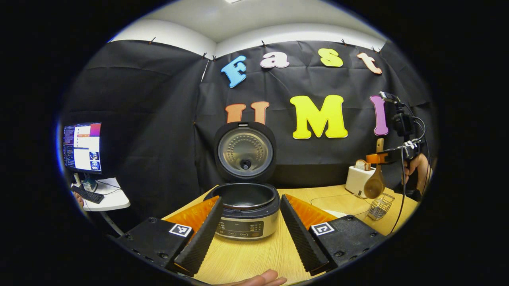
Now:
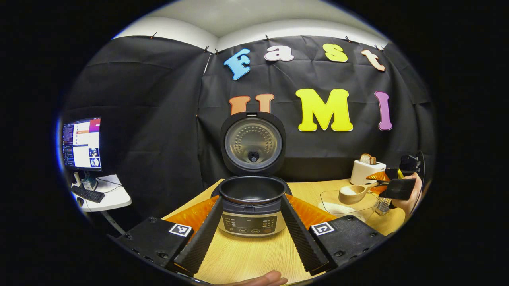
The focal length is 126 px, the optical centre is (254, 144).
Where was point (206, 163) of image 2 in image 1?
[203, 169]
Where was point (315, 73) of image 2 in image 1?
[309, 79]
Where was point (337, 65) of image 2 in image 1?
[332, 71]
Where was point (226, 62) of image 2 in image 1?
[223, 70]
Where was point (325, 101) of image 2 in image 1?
[319, 108]
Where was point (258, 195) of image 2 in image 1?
[248, 200]
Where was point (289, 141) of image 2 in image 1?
[283, 148]
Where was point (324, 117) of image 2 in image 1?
[318, 124]
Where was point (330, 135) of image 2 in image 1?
[325, 142]
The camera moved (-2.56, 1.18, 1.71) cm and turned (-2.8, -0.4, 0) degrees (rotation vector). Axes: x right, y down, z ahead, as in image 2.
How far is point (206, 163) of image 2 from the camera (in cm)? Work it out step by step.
Same point in image 1: (203, 169)
Lens distortion: too large to triangulate
Depth by eye: about 89.6 cm
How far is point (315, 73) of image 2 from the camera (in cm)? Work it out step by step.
Same point in image 1: (309, 79)
Lens distortion: too large to triangulate
Depth by eye: about 61.9 cm
